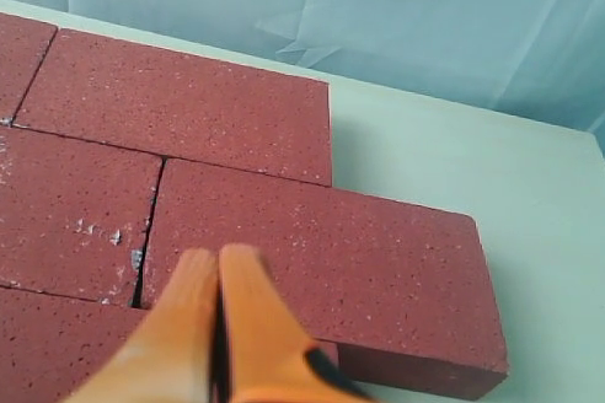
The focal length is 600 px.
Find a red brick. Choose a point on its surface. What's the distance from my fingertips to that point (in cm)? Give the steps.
Where the fingertips would meet: pixel (222, 291), depth ≈ 12.0 cm
Red brick: pixel (107, 90), depth ≈ 47.7 cm
Forward = object depth - fingertip depth = 47.7 - 12.0 = 35.7 cm
Right of the fingertips ≈ -9.2 cm
Down from the fingertips ≈ -6.4 cm
Straight-line distance = √(forward² + right² + down²) = √(35.7² + (-9.2)² + (-6.4)²) = 37.4 cm
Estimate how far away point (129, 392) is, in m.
0.07
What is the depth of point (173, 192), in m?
0.42
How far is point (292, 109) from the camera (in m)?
0.50
